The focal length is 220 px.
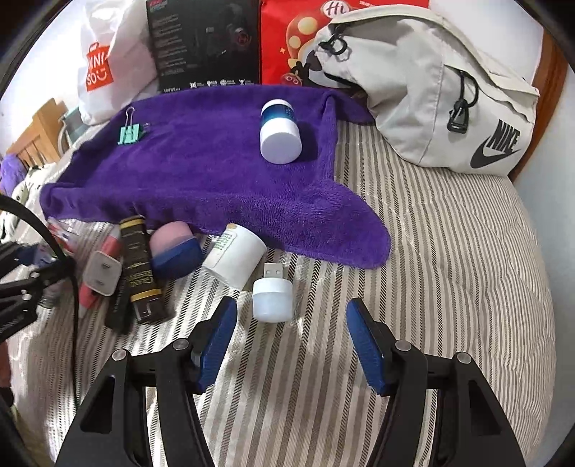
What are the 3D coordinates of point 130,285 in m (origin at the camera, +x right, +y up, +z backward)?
(-0.106, -0.027, -0.115)

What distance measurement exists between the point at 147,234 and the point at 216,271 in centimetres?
7.2

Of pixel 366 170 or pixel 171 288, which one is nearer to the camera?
pixel 171 288

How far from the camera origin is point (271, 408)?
3.90 inches

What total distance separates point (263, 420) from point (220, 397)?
2.8 centimetres

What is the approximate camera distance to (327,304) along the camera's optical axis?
133 mm

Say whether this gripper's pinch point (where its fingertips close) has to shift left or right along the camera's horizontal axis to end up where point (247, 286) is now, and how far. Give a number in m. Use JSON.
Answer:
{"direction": "left", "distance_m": 0.030}

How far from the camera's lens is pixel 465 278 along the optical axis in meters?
0.143

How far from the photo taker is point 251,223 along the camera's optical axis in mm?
135

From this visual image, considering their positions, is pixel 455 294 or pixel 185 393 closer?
pixel 185 393

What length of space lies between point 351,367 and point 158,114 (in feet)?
1.260

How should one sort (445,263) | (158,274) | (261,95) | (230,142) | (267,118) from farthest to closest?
(261,95) → (230,142) → (267,118) → (445,263) → (158,274)

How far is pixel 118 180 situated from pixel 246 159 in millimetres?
153

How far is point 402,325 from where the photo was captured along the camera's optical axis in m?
0.126

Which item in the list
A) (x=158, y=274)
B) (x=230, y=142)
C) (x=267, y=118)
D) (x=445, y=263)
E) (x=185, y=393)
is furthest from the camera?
(x=230, y=142)

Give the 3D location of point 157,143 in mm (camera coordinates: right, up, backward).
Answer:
(-166, 124, -215)

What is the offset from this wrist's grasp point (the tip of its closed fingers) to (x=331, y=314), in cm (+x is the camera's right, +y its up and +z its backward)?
(2.3, -0.7, -0.1)

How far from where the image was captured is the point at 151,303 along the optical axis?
0.116 metres

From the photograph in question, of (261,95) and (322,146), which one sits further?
(261,95)

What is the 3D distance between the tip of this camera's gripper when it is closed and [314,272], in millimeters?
27

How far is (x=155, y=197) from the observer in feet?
0.425

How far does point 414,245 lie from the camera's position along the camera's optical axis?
0.158 meters

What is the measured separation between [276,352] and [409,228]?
14.0 centimetres

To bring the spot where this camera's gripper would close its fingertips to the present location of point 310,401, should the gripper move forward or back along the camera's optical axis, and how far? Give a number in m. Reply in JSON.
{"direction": "back", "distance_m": 0.027}

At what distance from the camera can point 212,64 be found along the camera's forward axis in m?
0.260

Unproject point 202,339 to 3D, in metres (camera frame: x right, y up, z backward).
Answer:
(-0.035, -0.038, -0.076)

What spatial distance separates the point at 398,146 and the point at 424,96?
73 mm
